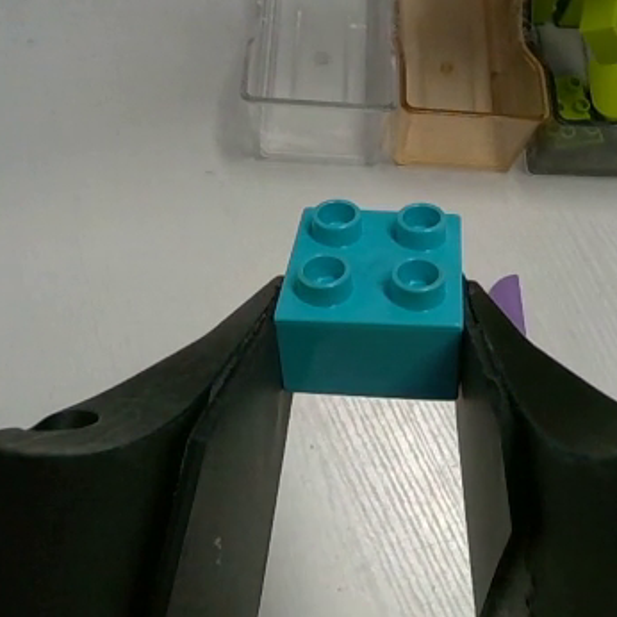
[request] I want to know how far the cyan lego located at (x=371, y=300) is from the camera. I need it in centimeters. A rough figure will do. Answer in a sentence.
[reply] The distance from the camera to the cyan lego located at (x=371, y=300) is 12 cm.
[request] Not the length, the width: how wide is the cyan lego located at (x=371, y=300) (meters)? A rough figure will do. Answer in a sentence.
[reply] Side to side, the width of the cyan lego located at (x=371, y=300) is about 0.03 m.
